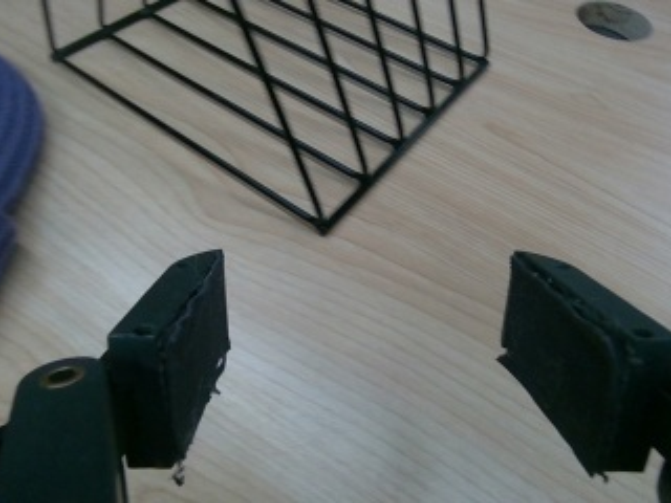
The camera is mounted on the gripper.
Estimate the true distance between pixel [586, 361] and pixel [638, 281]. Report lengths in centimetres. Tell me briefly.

Roughly 14.4 cm in a straight line.

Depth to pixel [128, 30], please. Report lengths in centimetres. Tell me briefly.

Depth: 26.9 cm.

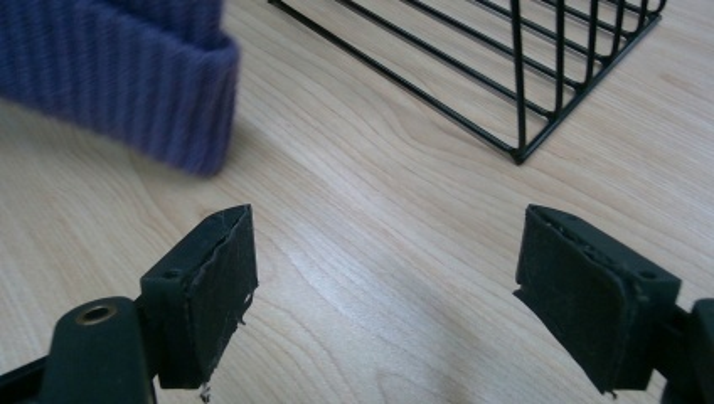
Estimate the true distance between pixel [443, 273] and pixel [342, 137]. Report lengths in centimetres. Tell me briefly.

Roughly 8.2 cm in a straight line.

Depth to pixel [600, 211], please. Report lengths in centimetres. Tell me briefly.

Depth: 15.9 cm.

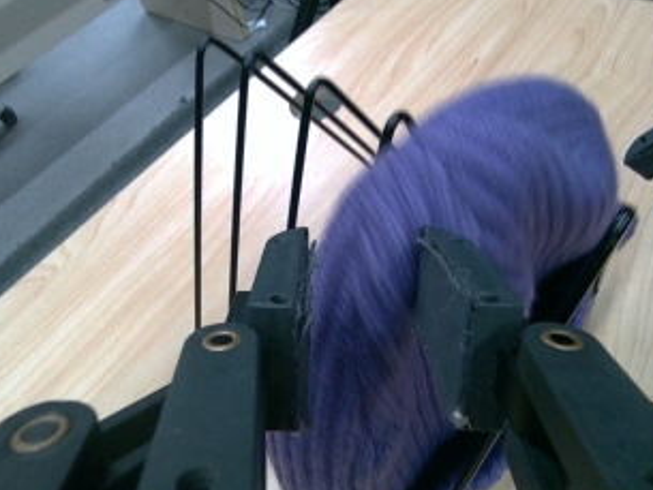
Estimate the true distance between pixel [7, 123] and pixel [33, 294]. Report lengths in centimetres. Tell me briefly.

Roughly 152.3 cm in a straight line.

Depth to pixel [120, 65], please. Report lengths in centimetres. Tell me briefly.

Depth: 162.0 cm.

